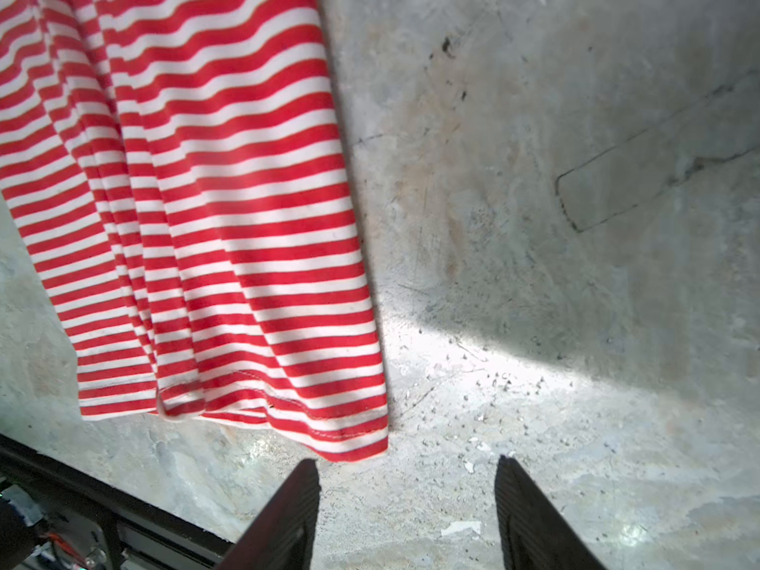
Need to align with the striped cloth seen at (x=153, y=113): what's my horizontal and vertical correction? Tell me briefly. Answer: Go 101 mm left and 87 mm up.
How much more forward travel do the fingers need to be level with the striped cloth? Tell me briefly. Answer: Close to 90 mm.
